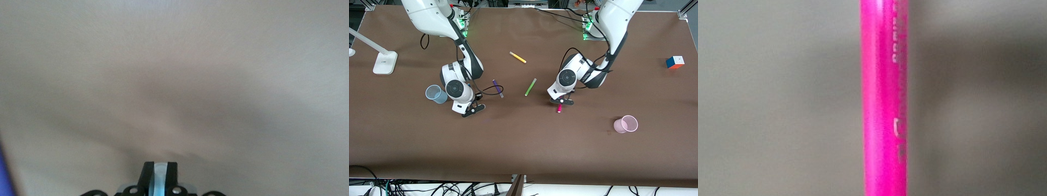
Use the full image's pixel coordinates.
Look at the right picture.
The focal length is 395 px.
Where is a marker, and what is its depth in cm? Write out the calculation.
Location: (886, 85)
Edge pixels: (863, 102), (906, 102)
Span in pixels = 906 - 863 = 43 px
Real span ≈ 1.4 cm
Depth = focal length · real span / span in pixels = 395 · 1.4 / 43 = 12.9 cm
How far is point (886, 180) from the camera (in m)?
0.135
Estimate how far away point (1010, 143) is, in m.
0.185
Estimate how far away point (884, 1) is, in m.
0.115
